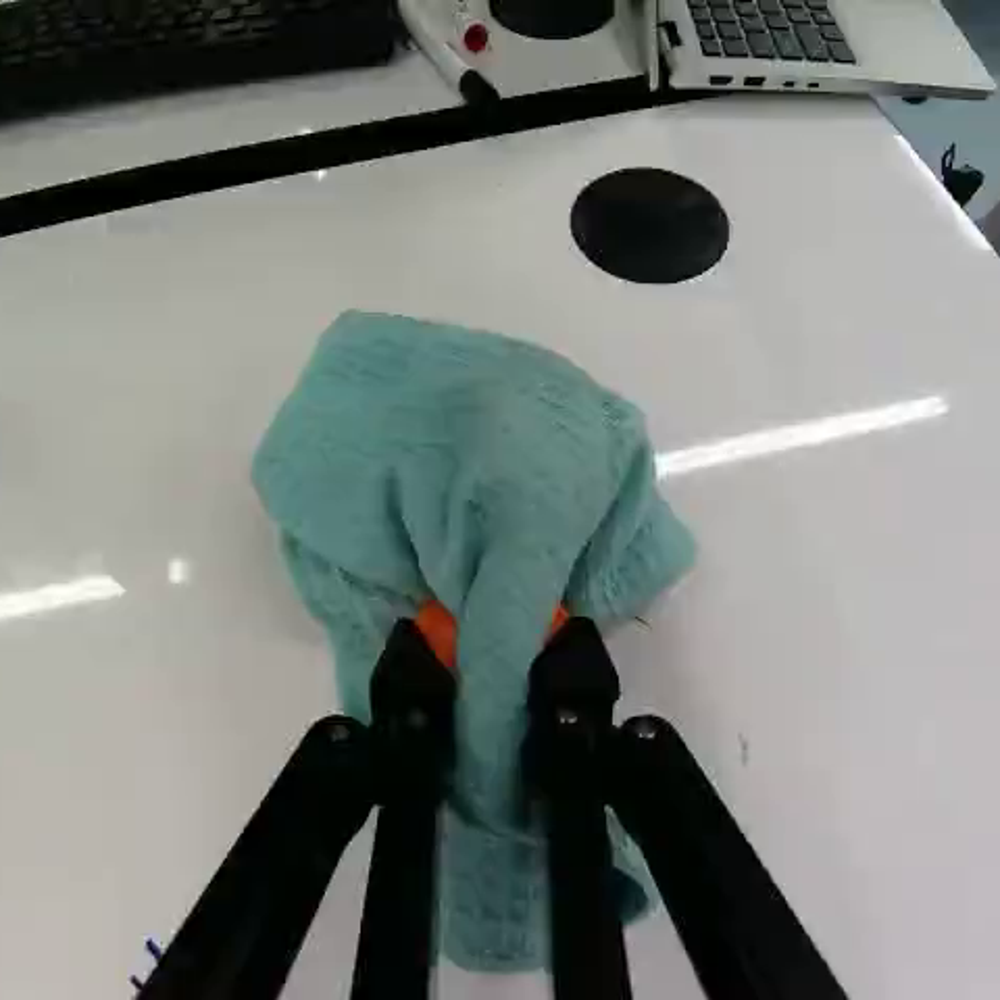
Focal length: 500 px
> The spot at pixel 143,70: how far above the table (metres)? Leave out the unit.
0.020
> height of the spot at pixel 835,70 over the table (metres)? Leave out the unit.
0.020
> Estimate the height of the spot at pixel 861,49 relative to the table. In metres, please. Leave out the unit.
0.019
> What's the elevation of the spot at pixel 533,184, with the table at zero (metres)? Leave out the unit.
0.000
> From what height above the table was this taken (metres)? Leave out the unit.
0.214
